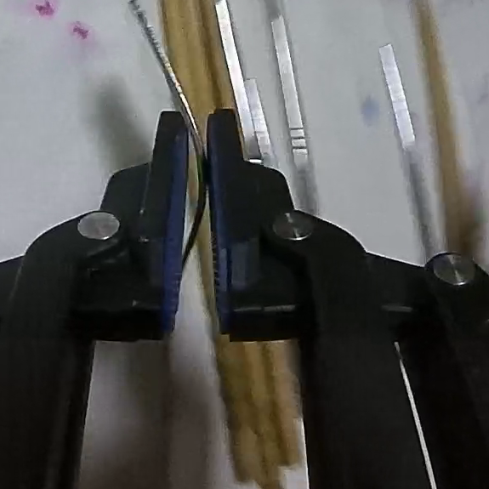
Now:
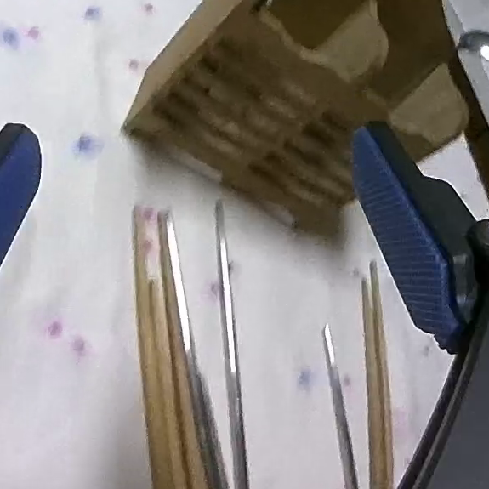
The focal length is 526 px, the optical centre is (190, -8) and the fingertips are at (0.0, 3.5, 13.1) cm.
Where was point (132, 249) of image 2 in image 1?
out of view
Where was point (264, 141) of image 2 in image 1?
out of view
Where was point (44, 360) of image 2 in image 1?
[33, 51]
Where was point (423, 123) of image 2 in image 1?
out of view
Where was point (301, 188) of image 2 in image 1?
out of view
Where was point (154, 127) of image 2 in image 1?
out of view
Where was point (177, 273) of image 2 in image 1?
out of view
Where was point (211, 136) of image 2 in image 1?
out of view
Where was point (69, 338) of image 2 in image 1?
[66, 21]
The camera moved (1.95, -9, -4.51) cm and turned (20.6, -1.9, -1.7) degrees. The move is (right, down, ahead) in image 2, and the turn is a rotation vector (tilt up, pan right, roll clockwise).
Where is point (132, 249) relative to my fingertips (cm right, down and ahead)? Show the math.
Match in image 1: out of view, so can't triangulate
Depth ≈ 24.2 cm
Right of the camera ≈ -2.9 cm
Down from the camera ≈ 13.0 cm
From the fingertips = (right, down, depth) − fingertips = (-2.9, 13.0, 24.2) − (0.0, 3.5, 13.1) = (-2.9, 9.5, 11.1) cm
If I closed now, would that point be between the fingertips? no
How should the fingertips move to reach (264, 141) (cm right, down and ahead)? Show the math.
Match in image 1: out of view, so can't triangulate
Depth ≈ 27.5 cm
Right of the camera ≈ 4.0 cm
Down from the camera ≈ 8.1 cm
From the fingertips = (right, down, depth) − fingertips = (4.0, 8.1, 27.5) − (0.0, 3.5, 13.1) = (4.0, 4.6, 14.4) cm
If I closed now, would that point be between the fingertips? no
